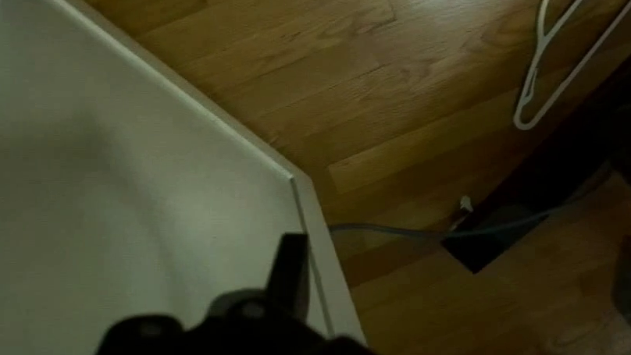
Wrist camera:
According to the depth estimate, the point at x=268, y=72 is 34.1 inches from the camera.
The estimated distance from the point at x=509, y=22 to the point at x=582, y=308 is 22.6 inches.
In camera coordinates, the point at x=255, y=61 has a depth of 33.8 inches.
